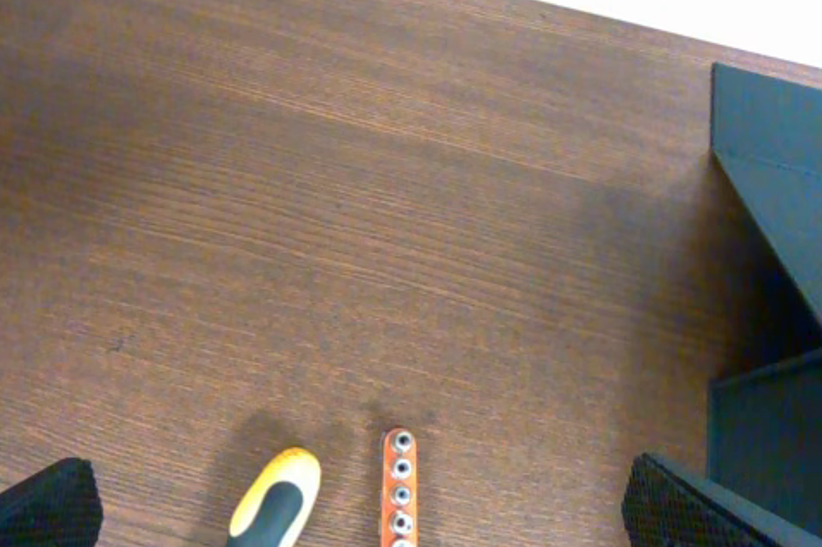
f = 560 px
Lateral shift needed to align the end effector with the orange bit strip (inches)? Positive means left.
-0.6
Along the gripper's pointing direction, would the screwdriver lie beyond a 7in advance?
No
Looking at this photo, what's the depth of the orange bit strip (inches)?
10.3
